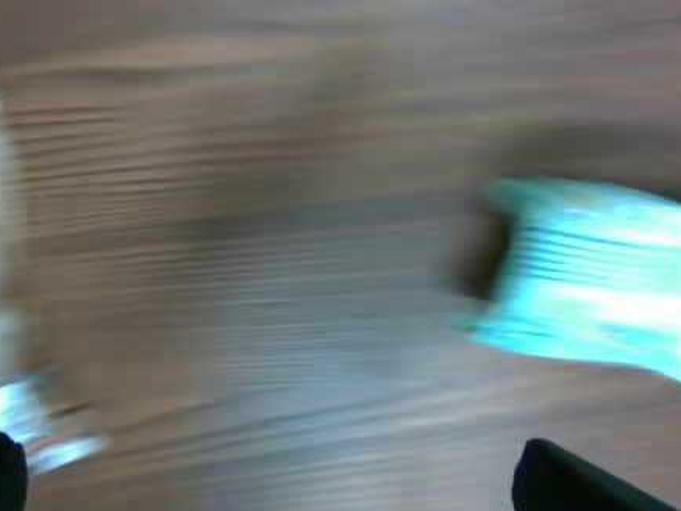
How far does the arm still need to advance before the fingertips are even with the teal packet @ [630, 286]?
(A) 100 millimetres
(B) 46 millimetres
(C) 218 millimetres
A
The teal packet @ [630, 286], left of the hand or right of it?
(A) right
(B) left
A
